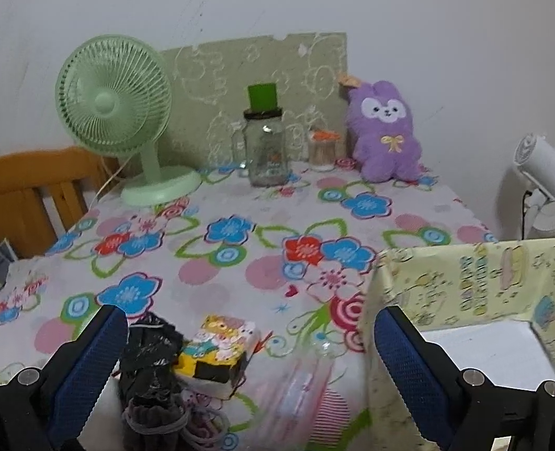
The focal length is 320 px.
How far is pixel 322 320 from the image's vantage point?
0.990 ft

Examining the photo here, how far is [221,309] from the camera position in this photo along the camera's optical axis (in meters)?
0.32

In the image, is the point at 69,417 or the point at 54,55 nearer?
the point at 69,417

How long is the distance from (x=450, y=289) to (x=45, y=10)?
955 millimetres

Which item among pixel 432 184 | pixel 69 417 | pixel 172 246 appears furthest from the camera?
pixel 432 184

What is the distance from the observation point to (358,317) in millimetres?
301

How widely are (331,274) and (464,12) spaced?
0.68 m

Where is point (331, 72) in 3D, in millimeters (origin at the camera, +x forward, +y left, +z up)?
(622, -119, 320)

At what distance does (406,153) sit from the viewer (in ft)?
1.82

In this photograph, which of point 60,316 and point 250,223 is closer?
point 60,316

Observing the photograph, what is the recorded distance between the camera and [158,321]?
259mm

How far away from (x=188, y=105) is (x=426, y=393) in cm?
70.3

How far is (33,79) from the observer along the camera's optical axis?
59.2 cm

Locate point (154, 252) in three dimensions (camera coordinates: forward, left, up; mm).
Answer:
(429, 172, -39)

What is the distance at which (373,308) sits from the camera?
21.8 cm

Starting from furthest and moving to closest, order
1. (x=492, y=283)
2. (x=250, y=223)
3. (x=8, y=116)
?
1. (x=8, y=116)
2. (x=250, y=223)
3. (x=492, y=283)

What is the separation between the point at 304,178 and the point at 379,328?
1.706 feet

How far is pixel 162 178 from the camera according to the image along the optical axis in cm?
62.5

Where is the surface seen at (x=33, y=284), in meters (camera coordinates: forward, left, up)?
(0.365, 0.352, -0.088)

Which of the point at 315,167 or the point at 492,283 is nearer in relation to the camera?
the point at 492,283

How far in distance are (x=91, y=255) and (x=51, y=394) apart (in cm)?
43.5

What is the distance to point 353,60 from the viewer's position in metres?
0.61

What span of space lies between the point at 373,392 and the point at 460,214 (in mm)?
359
